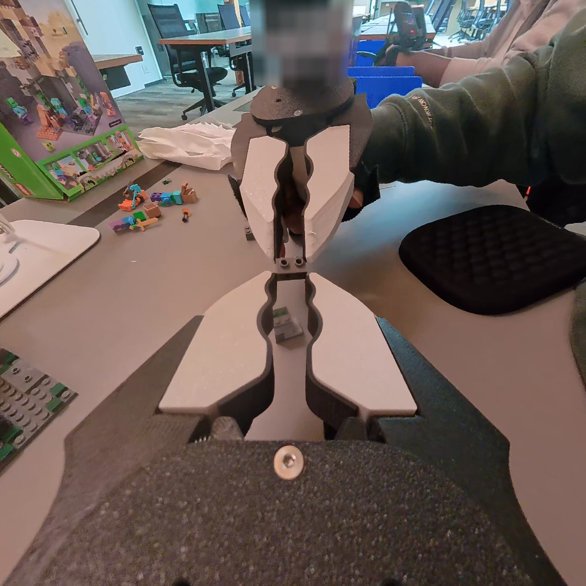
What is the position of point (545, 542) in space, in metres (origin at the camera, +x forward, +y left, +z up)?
(0.128, -0.131, -0.130)

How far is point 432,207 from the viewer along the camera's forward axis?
34.2cm

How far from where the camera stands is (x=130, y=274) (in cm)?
27.5

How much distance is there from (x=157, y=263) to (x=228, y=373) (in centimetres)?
26.3

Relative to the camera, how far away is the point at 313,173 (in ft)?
0.468

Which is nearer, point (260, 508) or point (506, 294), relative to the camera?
point (260, 508)

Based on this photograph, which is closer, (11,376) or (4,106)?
(11,376)

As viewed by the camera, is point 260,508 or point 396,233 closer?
point 260,508

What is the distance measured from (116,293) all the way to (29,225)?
8.88 inches

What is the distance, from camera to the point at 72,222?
351 millimetres

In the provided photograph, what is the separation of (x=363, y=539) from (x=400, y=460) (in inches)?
0.61

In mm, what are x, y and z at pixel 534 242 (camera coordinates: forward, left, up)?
(255, -250, 52)

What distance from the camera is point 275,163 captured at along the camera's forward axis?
0.506 ft

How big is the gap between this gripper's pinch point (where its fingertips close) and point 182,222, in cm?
26.6

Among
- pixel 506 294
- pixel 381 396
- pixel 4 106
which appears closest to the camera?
pixel 381 396

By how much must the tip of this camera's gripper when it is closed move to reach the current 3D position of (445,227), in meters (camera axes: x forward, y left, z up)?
(0.135, -0.174, 0.065)

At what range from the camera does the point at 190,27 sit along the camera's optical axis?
4721 mm

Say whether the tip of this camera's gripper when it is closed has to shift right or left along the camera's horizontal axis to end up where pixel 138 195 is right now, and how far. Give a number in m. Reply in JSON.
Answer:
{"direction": "left", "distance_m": 0.235}

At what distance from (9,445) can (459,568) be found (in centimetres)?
25.2

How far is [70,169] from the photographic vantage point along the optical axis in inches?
15.24

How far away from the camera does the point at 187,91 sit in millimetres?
4275

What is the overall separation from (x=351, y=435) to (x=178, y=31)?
13.997 ft

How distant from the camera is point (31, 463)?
159 mm

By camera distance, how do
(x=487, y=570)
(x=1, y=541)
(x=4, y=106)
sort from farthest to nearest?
(x=4, y=106) → (x=1, y=541) → (x=487, y=570)

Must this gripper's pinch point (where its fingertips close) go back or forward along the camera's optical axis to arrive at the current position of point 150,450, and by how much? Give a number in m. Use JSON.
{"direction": "back", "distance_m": 0.090}

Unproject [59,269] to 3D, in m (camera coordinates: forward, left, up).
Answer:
(0.280, 0.266, 0.027)

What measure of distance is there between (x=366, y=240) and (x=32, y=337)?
1.157 ft
